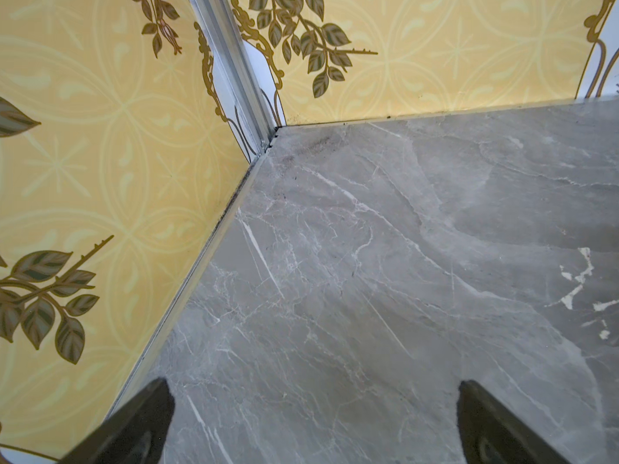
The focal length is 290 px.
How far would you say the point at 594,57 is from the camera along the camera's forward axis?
1.148 ft

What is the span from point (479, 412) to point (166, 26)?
462 mm

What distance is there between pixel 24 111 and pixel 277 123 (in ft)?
1.20

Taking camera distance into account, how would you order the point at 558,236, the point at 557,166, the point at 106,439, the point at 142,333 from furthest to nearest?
the point at 142,333
the point at 557,166
the point at 558,236
the point at 106,439

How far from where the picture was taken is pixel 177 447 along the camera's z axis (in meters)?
0.23

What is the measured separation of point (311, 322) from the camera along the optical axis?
0.27 m

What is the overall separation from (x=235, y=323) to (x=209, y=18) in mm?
395

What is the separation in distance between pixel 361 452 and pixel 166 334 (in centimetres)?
21.5

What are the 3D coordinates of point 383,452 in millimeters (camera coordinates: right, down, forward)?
(49, 138, 195)

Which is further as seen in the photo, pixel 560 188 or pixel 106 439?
pixel 560 188

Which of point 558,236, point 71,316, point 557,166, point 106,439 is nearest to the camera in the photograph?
point 106,439

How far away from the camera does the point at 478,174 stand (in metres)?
0.33

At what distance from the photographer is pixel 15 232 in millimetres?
238

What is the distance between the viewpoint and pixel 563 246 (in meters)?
0.25

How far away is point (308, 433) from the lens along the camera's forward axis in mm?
213

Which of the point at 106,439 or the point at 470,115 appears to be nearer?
the point at 106,439

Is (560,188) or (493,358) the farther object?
(560,188)

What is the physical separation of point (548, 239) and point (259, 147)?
0.44 metres

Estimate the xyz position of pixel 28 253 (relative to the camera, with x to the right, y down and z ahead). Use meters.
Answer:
(-0.239, 0.017, 0.246)

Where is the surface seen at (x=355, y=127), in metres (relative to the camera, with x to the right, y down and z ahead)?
(0.070, -0.150, 0.447)

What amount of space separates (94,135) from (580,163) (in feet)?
1.61

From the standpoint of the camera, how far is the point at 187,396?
25.4 cm

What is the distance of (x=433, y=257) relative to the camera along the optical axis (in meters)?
0.28
